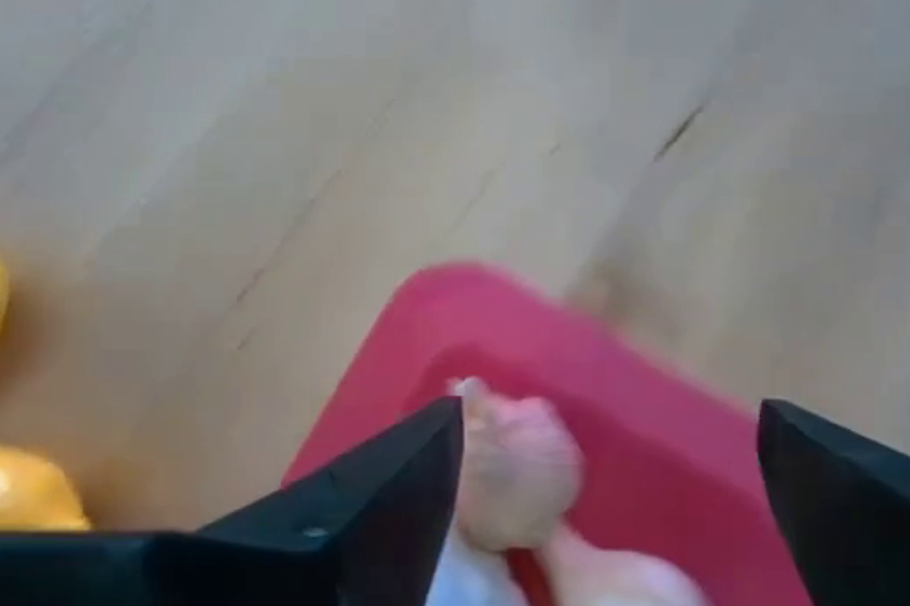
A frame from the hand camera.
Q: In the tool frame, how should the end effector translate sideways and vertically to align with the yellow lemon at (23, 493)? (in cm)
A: left by 15.0 cm, down by 4.0 cm
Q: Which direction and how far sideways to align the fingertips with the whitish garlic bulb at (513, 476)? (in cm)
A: left by 1.8 cm
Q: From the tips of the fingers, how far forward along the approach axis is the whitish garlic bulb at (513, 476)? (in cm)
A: 4.8 cm
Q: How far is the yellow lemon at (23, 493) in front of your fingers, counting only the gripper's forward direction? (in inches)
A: 1.2 in
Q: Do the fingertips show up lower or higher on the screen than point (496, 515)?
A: higher
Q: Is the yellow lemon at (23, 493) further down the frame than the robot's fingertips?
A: yes
